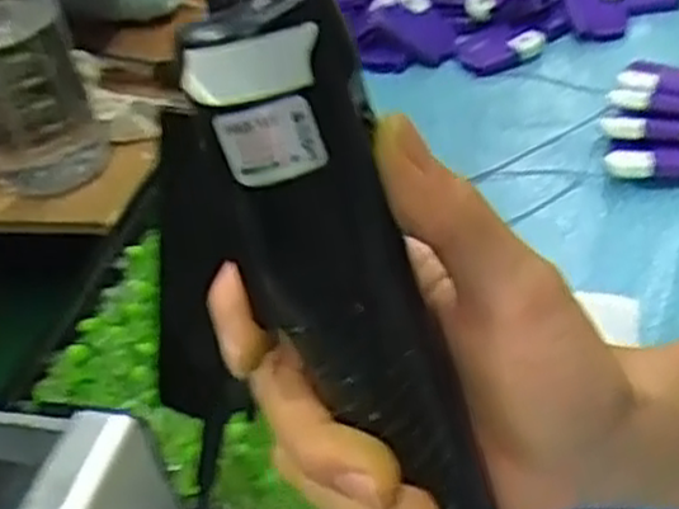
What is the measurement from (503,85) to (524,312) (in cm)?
54.6

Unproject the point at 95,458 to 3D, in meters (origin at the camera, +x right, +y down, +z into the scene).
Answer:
(-0.079, 0.066, 0.305)

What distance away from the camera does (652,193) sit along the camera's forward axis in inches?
23.52

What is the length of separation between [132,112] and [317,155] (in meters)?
0.452

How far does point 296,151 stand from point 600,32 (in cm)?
64.5

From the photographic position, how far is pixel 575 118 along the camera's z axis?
0.672 metres

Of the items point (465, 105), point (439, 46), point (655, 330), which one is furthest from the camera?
point (439, 46)

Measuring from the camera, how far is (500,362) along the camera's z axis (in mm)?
232

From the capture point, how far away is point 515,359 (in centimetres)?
22.9

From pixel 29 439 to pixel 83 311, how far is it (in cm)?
19.5

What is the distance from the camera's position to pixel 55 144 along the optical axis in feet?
2.010

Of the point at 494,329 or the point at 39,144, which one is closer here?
the point at 494,329

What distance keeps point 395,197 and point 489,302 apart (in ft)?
0.116

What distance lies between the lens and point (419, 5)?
814 millimetres

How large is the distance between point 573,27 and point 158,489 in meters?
0.608

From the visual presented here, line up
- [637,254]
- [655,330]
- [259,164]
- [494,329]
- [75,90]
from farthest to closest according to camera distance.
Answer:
[75,90] → [637,254] → [655,330] → [494,329] → [259,164]

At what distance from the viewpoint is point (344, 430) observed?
235mm

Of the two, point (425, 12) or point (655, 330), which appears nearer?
point (655, 330)

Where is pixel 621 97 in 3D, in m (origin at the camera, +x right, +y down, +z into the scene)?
(0.202, -0.113, 0.652)

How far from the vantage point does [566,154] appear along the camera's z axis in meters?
0.642

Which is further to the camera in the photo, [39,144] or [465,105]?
[465,105]

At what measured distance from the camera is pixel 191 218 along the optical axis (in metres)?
0.586

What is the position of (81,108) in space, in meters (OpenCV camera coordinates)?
(-0.169, -0.096, 0.622)
